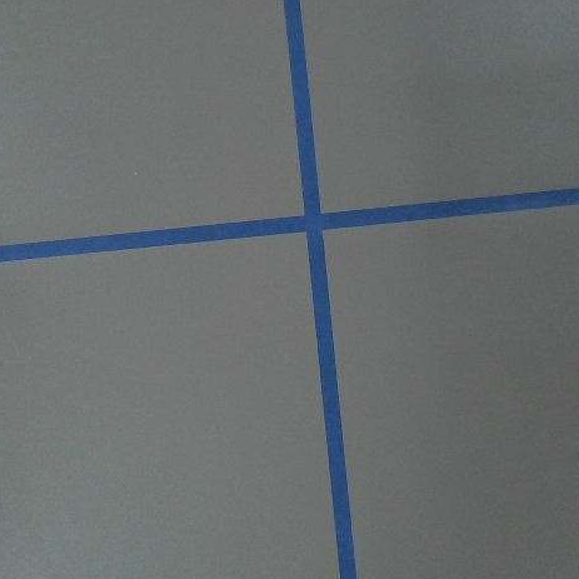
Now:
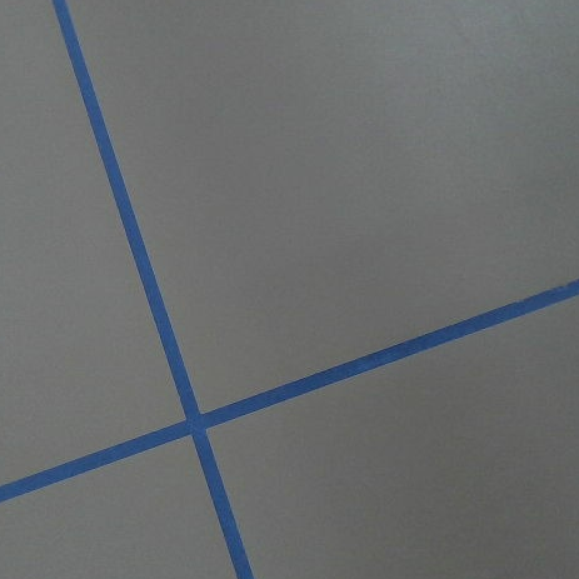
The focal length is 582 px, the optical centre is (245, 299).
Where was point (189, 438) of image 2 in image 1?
[303, 234]
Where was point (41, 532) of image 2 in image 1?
[128, 293]
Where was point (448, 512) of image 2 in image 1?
[556, 375]
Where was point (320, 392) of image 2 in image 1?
[457, 220]
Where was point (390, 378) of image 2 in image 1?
[537, 224]
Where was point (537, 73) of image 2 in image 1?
out of view
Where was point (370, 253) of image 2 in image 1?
[556, 81]
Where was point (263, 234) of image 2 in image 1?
[439, 29]
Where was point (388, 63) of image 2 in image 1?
out of view
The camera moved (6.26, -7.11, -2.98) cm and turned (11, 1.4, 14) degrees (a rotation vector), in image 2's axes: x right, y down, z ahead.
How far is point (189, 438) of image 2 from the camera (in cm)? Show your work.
Same point in image 1: (303, 234)
Lens distortion: small
Corrected for the turn = (303, 234) rotated by (-11, -1.4, -14) degrees = (285, 335)
Parallax in y = 335 - 438 = -103 px
Pixels from centre = 335 - 299 = 36 px
Depth = (focal length * move down - pixels from centre * move ahead) / parallax = (582 * (-7.11) - 36 * (-2.98)) / (-103) = (-4138.02 - (-107.28)) / (-103) = -4030.74 / (-103) = 39.1 cm
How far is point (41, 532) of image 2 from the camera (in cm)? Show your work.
Same point in image 1: (128, 293)
Lens distortion: small
Corrected for the turn = (128, 293) rotated by (-11, -1.4, -14) degrees = (126, 436)
Parallax in y = 436 - 532 = -96 px
Pixels from centre = 436 - 299 = 137 px
Depth = (focal length * move down - pixels from centre * move ahead) / parallax = (582 * (-7.11) - 137 * (-2.98)) / (-96) = (-4138.02 - (-408.26)) / (-96) = -3729.76 / (-96) = 38.9 cm
